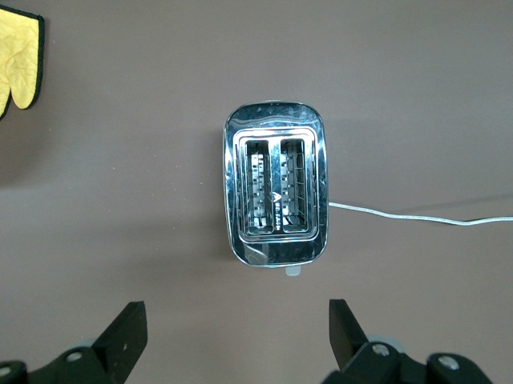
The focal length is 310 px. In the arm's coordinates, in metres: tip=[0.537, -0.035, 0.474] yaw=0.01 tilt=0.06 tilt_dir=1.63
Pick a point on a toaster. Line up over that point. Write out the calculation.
Toaster: at (276, 192)
Going straight down, the gripper lands at: (250, 221)
Gap right in the picture ≈ 0.040 m
Gap up in the picture ≈ 0.044 m
Picture right, in the arm's axes = (cos(yaw), sin(yaw)) = (cos(0.01), sin(0.01)) = (1.000, 0.010)
Picture up, in the arm's axes = (-sin(yaw), cos(yaw)) = (-0.010, 1.000)
Move = gap right * picture right + gap up * picture up = 0.040 * (1.000, 0.010) + 0.044 * (-0.010, 1.000) = (0.040, 0.044) m
Target = tip + move = (0.537, -0.035) + (0.040, 0.044) = (0.577, 0.009) m
Length of the move = sqrt(0.040^2 + 0.044^2) = 0.059 m
Lined up to begin with (within 0.02 m)? 0.059 >= 0.02, so no
